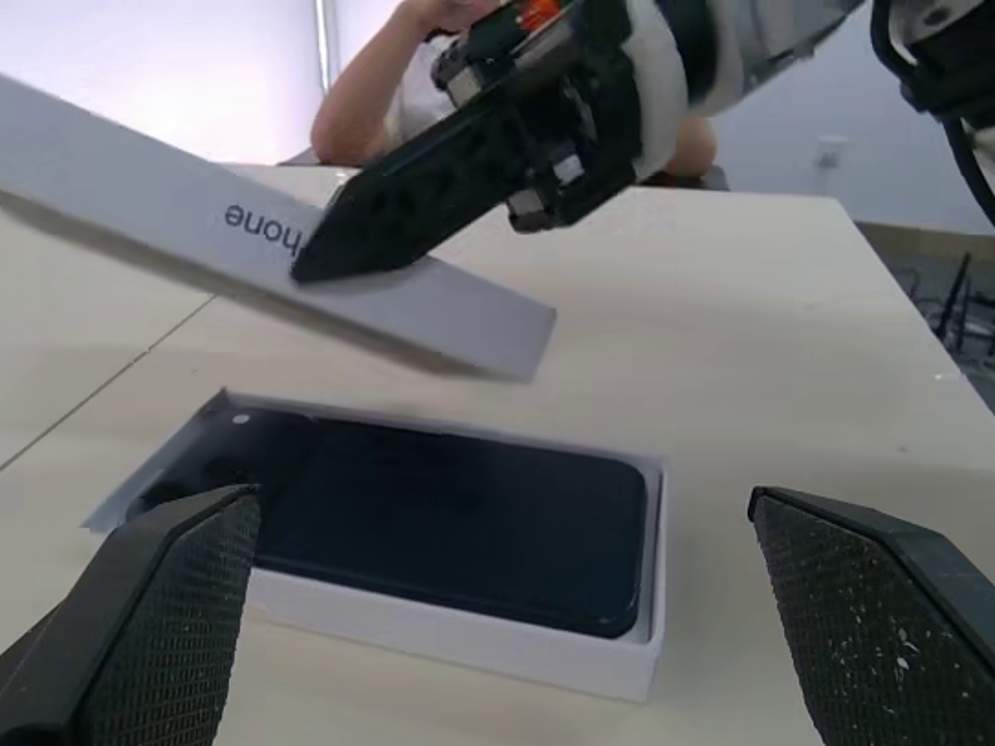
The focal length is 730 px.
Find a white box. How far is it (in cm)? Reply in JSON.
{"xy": [187, 193], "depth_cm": 18.9}
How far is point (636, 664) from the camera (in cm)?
18.5
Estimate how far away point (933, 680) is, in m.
0.066
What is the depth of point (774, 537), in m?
0.099
